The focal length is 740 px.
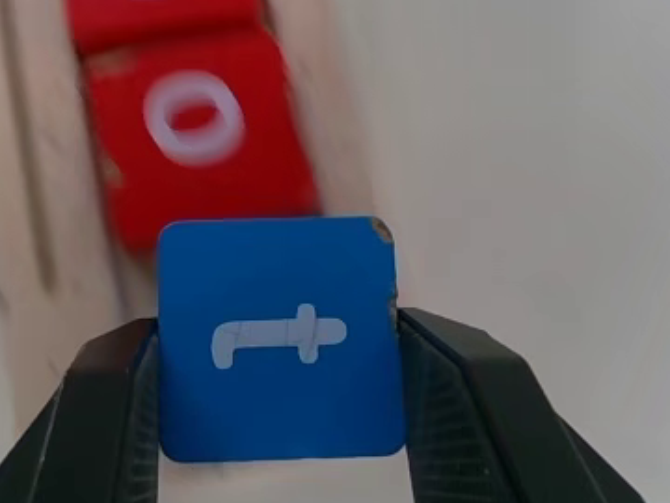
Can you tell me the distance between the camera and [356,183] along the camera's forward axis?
0.122 m

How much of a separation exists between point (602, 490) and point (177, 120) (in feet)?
0.272

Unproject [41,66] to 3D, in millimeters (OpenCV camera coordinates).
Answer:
(-49, -31, 120)

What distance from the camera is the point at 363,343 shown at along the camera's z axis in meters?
0.094

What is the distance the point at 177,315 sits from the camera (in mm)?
92

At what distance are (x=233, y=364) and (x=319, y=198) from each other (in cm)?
3.8

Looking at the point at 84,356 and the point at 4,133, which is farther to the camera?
the point at 4,133

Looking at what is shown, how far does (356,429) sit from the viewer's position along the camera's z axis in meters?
0.092

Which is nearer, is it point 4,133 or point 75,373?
point 75,373

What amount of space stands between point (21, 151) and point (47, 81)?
0.042ft

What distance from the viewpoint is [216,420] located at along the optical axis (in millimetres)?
90

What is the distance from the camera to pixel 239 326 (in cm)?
9.2

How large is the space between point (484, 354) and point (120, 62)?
79 mm

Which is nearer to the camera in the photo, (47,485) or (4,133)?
(47,485)

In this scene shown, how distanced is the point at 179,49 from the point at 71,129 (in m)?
0.022

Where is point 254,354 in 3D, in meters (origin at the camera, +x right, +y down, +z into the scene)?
(-0.010, 0.013, 0.092)

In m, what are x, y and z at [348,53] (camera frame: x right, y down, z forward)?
(0.002, -0.034, 0.128)

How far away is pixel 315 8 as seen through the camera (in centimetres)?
12.8

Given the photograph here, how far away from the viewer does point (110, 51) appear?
12.1 centimetres

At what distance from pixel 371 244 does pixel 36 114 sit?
0.062 metres

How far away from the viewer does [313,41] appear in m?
0.126
